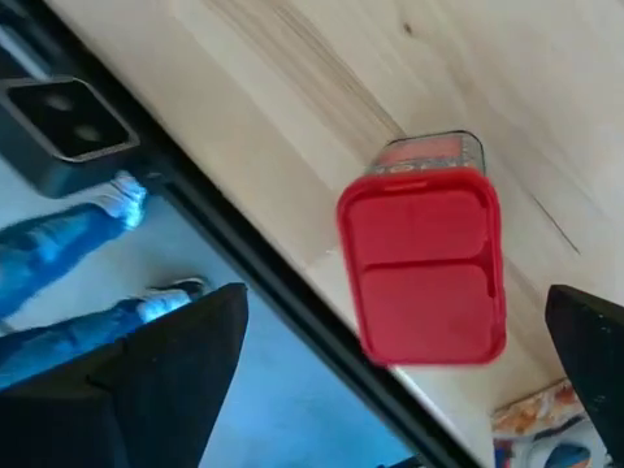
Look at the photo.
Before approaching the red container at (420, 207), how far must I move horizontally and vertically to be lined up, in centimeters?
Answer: 0.6 centimeters right / 2.0 centimeters up
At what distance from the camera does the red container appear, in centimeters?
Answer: 12.0 centimeters
